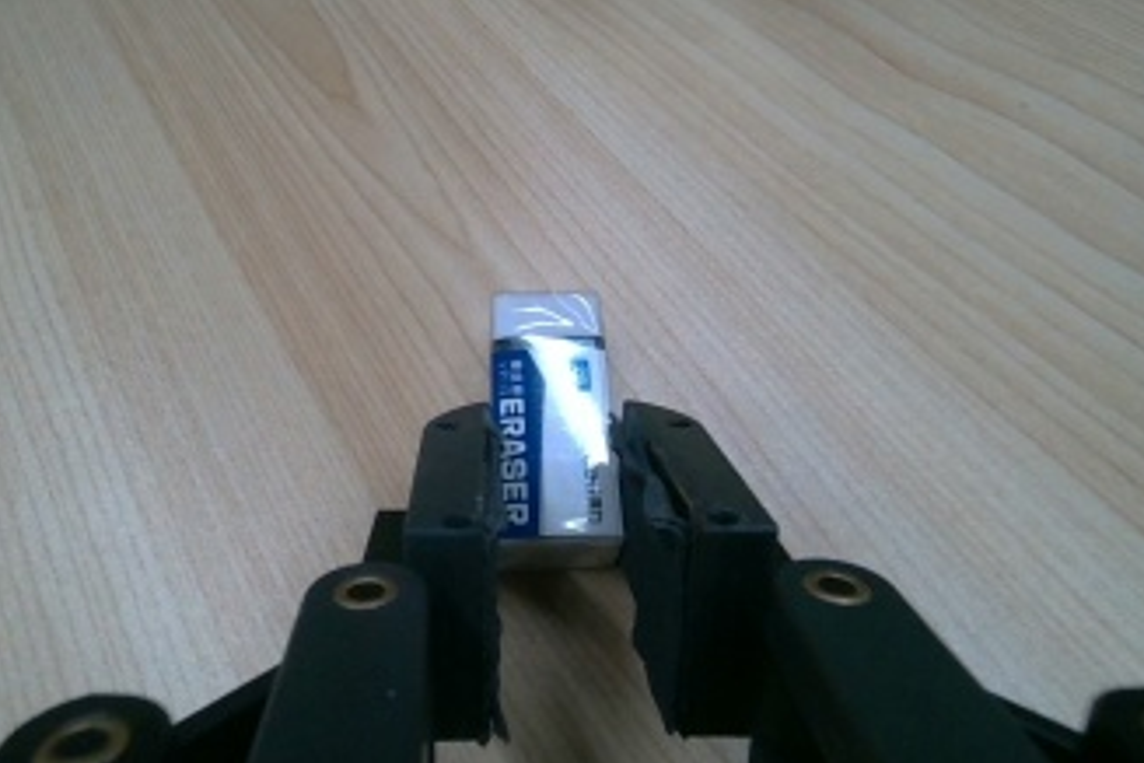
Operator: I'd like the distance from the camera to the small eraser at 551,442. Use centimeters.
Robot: About 8.9 centimeters.
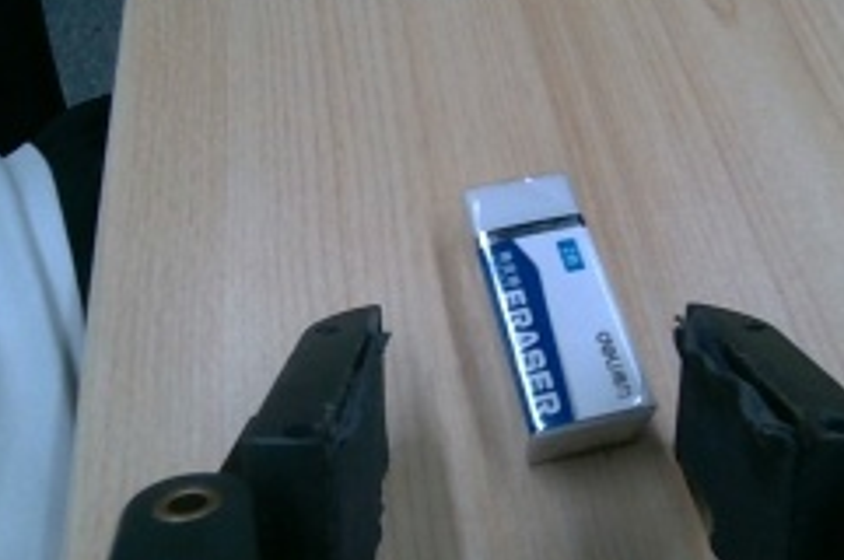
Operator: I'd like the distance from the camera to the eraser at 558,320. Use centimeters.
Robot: About 10.6 centimeters.
